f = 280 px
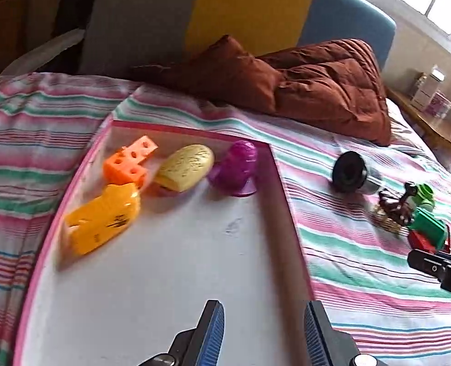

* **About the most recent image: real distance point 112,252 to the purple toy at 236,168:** 143mm
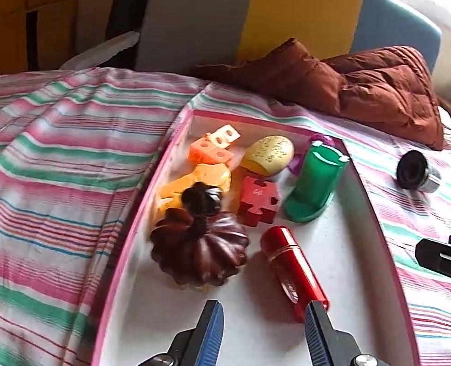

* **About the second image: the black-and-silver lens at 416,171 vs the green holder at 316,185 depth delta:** 82mm
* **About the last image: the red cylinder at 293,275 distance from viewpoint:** 172mm
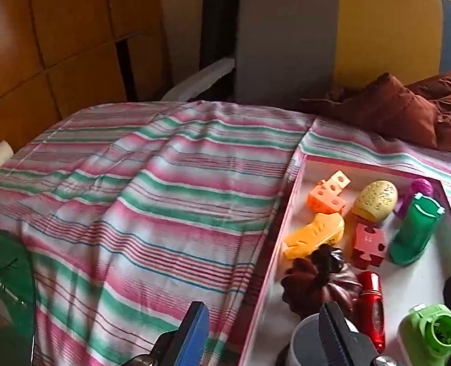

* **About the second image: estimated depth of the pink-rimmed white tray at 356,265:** 209mm
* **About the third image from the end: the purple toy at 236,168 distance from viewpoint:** 282mm
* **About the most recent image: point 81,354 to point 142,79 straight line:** 1299mm
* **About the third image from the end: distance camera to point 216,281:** 203mm
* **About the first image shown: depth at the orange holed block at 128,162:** 254mm
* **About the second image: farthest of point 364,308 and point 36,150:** point 36,150
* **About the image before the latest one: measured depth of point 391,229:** 259mm
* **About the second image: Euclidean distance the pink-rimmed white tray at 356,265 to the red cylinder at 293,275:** 76mm
